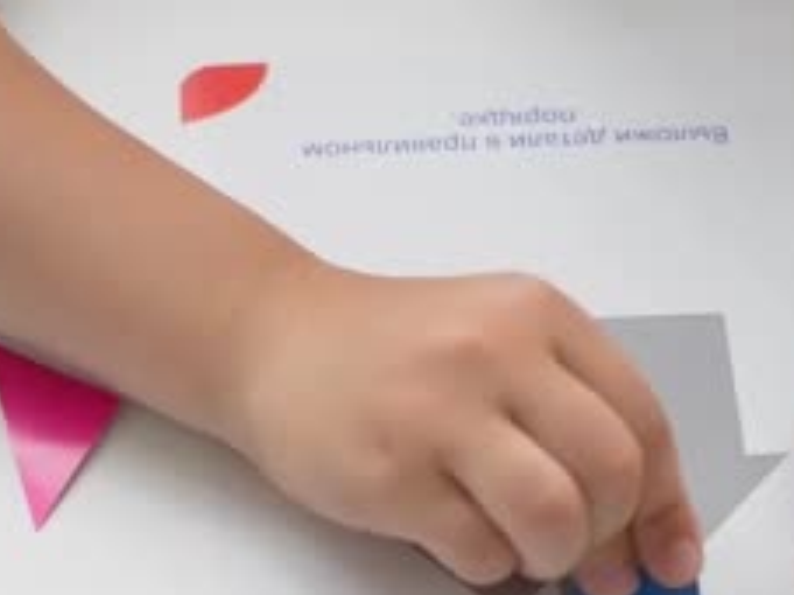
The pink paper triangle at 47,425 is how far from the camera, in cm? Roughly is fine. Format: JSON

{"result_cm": 60}

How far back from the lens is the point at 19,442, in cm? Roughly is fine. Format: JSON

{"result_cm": 60}

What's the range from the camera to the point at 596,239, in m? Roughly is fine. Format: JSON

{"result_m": 0.62}

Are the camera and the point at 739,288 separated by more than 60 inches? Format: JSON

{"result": false}

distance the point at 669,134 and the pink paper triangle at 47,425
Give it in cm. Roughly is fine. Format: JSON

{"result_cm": 17}

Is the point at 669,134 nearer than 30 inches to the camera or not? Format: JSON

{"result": true}

